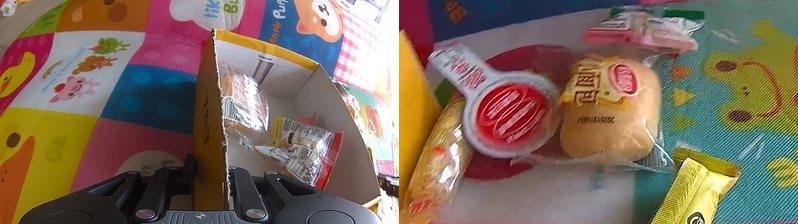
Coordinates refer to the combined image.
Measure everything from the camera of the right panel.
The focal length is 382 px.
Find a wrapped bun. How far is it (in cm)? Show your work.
Pixel: (612, 112)
Edges: (559, 106), (660, 114)
Span in pixels = √((660 - 559)² + (114 - 106)²) = 101 px
Real span ≈ 5.3 cm
Distance from the camera = focal length × real span / span in pixels = 382 × 5.3 / 101 = 20.0 cm
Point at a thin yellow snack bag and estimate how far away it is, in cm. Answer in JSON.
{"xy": [439, 164], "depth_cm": 19.1}
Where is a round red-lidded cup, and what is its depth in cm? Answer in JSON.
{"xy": [508, 115], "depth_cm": 21.1}
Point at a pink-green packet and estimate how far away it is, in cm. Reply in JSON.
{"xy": [645, 31], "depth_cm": 22.8}
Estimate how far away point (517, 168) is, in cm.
21.6
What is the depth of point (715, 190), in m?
0.144
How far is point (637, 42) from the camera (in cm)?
22.6
